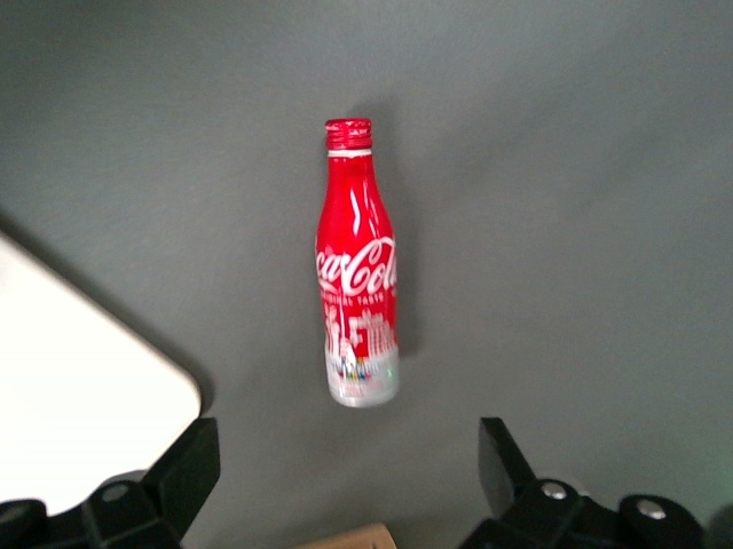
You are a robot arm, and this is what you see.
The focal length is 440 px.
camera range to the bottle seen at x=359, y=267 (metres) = 0.253
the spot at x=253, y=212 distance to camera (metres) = 0.300
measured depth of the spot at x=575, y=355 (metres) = 0.350
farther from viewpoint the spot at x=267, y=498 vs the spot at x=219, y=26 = spot at x=267, y=498
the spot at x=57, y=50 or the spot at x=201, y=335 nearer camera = spot at x=57, y=50
